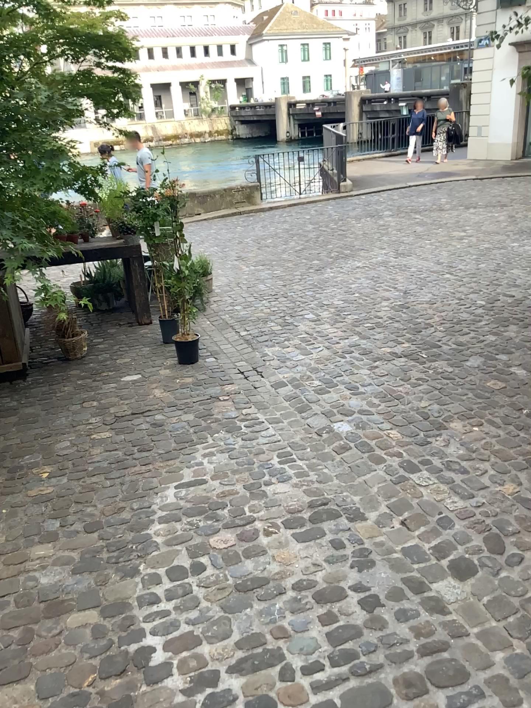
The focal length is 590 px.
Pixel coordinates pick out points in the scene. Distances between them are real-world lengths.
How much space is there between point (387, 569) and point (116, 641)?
97cm

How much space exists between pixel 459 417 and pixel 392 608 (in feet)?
4.84

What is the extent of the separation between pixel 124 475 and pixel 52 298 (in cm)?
92

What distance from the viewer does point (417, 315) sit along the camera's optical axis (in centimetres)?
492

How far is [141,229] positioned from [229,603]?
10.6ft

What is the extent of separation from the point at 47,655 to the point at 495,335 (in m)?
3.61

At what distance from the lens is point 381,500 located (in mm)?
2557

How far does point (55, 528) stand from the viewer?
252 cm

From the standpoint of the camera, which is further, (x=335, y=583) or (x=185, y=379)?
(x=185, y=379)

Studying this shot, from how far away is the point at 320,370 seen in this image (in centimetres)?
403

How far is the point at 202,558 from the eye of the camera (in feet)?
7.46

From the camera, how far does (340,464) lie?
287 centimetres

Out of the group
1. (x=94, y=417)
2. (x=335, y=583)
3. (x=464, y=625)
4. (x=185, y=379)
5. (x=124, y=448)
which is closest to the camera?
(x=464, y=625)

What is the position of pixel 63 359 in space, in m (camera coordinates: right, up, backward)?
(-1.54, -0.10, -4.53)

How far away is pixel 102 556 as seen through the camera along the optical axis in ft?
7.64

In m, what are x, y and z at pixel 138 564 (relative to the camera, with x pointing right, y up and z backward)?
(-0.48, -0.84, -2.27)

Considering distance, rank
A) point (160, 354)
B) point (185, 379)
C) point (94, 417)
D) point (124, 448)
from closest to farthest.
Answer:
point (124, 448)
point (94, 417)
point (185, 379)
point (160, 354)

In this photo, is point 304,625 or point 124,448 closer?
point 304,625

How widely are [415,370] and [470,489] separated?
139 centimetres

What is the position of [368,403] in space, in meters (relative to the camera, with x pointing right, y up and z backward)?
(0.61, -0.34, -3.48)

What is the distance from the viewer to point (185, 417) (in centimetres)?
352

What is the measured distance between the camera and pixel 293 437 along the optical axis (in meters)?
3.18

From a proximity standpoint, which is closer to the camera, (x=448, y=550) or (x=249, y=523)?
(x=448, y=550)
